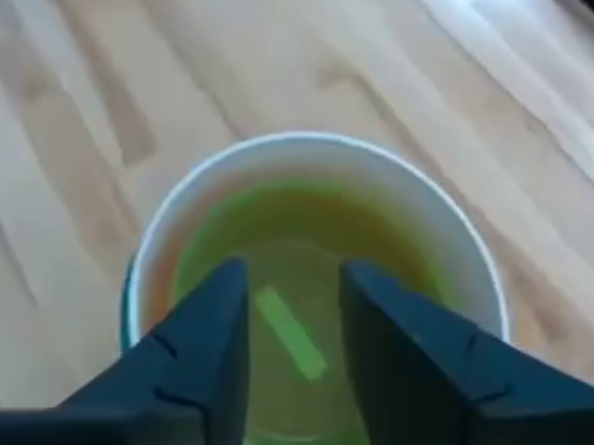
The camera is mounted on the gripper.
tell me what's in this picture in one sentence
a dark two-fingered gripper is over a round, pale-rimmed container with a greenish inside and a small bright green strip in it, all on a light wood-grain surface.
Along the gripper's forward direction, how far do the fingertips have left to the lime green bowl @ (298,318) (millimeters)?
142
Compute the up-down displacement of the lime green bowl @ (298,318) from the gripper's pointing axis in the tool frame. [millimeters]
down: 101
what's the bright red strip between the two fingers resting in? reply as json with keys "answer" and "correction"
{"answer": "a round container with a pale rim", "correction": "the strip is bright green, not red"}
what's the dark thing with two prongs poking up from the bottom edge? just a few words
the gripper's fingers
